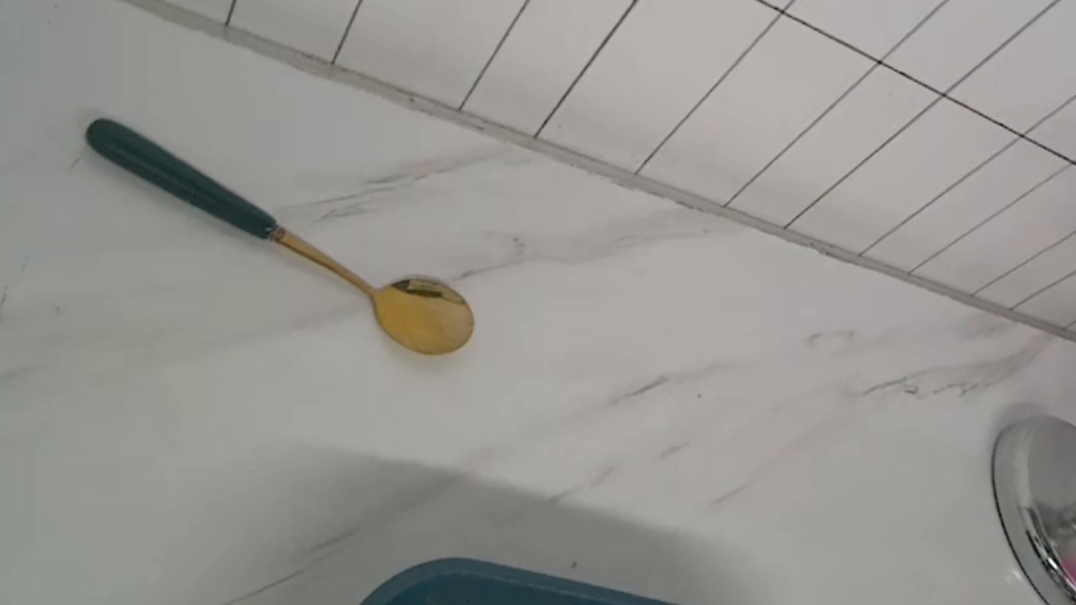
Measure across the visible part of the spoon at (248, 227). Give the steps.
Real size ≈ 18.5 cm
Opposite edges: (96, 153), (469, 336)
Size in the image = sqrt((469 - 96)^2 + (336 - 153)^2) = 415 px
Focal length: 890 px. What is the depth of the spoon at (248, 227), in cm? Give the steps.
Depth = focal length * real size / size in the image = 890 * 18.5 / 415 = 39.7 cm
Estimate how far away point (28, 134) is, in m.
0.38
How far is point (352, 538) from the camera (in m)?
0.38
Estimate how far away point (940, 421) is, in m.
0.65
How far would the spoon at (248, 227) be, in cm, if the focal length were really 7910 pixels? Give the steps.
Depth = focal length * real size / size in the image = 7910 * 18.5 / 415 = 352.6 cm
